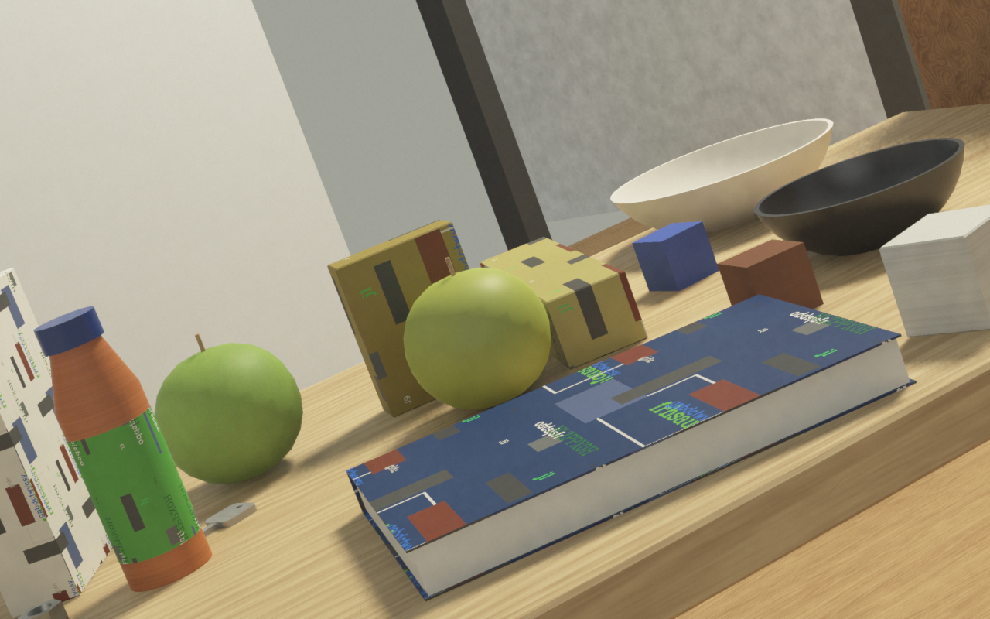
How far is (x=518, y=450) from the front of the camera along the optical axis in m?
0.74

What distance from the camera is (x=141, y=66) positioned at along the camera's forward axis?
3272mm

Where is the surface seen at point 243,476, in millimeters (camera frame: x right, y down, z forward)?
(-137, 91, 934)

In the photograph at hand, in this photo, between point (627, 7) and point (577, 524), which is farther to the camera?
point (627, 7)

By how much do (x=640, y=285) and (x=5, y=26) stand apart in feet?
7.80

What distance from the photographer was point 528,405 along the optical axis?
2.638 ft

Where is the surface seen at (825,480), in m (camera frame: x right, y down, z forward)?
(0.129, 0.067, 0.668)

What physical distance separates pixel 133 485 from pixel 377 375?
0.639 feet

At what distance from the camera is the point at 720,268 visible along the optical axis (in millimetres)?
890

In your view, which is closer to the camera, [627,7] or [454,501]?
[454,501]

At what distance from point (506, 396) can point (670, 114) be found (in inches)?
201.06

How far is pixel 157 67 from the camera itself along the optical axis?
3.29 m

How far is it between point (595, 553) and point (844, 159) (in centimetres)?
64.1

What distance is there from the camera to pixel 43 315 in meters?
3.22

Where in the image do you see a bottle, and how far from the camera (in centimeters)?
(121, 454), 80.2 centimeters

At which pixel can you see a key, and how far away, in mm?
(229, 517), 877 mm

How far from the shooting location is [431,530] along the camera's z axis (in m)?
0.68

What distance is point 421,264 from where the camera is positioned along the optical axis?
37.94 inches

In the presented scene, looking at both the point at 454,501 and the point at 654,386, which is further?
the point at 654,386
